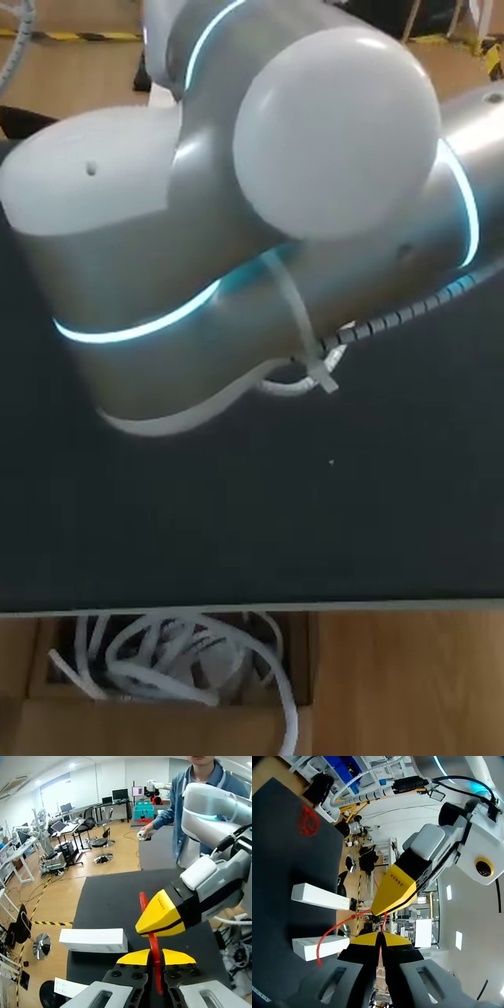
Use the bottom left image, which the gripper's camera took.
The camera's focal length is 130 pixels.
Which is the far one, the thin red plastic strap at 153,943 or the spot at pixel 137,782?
The spot at pixel 137,782.
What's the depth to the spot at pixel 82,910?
Around 70.9 cm.
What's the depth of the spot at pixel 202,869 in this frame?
Around 9.6 cm.
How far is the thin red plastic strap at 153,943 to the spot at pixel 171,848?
Around 186.0 cm.
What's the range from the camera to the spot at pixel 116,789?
Around 407.3 cm.
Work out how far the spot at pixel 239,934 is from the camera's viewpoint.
Around 79.1 cm.
